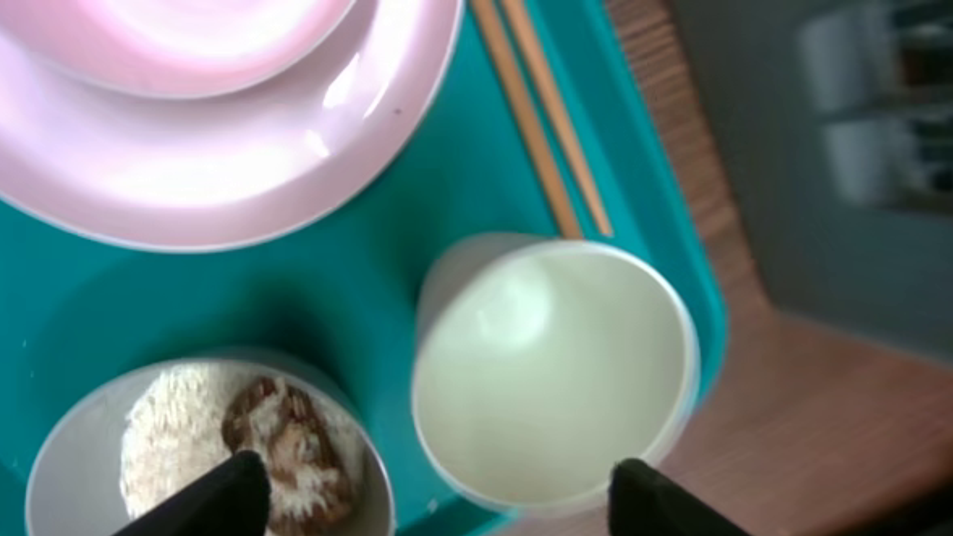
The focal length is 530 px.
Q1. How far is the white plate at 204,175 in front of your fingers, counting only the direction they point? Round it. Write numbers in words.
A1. twelve centimetres

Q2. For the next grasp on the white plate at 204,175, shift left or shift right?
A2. left

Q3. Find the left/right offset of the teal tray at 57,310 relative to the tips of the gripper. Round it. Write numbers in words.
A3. fifteen centimetres to the left

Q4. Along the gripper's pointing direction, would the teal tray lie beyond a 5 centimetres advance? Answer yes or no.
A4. yes

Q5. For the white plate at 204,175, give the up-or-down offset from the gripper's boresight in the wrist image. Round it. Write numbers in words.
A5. three centimetres up

